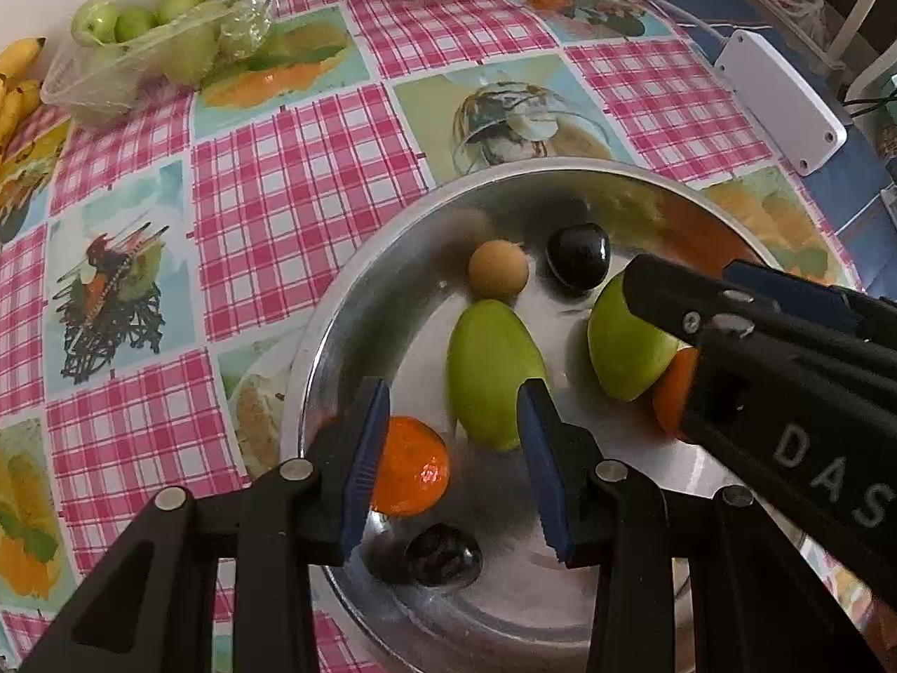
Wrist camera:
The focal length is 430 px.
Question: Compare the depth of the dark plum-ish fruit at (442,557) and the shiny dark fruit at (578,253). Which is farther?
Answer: the shiny dark fruit

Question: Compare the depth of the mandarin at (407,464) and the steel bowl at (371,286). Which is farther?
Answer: the steel bowl

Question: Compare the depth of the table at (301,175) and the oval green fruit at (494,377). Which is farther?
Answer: the table

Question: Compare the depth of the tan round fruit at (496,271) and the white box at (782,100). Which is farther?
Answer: the white box

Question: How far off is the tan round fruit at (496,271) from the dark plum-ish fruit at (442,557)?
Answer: 11 centimeters

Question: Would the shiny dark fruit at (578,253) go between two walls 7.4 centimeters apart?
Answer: yes

